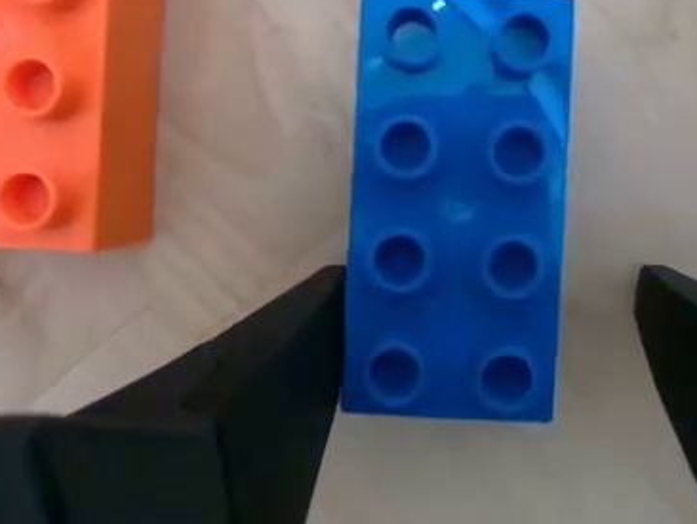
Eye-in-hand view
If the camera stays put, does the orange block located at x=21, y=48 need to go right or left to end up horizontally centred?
Right
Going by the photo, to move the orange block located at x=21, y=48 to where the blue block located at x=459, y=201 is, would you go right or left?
Right
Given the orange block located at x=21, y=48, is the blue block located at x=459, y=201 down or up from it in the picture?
Down
